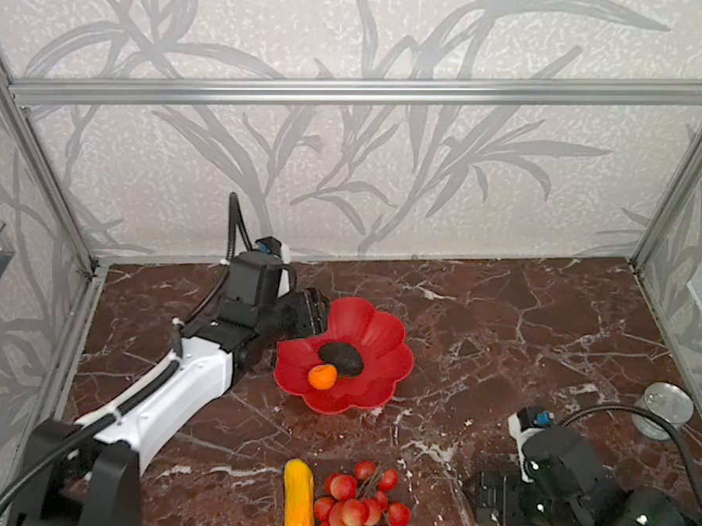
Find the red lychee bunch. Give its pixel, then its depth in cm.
(357, 510), 81.6 cm
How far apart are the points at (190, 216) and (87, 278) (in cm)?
27.7
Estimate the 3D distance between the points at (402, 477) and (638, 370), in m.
0.50
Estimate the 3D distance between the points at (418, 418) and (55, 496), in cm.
63.4
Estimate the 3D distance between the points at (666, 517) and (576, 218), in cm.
79.0
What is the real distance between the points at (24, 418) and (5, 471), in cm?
10.1
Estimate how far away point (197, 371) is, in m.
0.59
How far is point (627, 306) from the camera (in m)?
1.17
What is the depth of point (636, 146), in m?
1.08
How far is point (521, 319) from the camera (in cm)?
114.5
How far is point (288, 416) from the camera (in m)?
1.00
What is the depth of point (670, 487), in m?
0.93
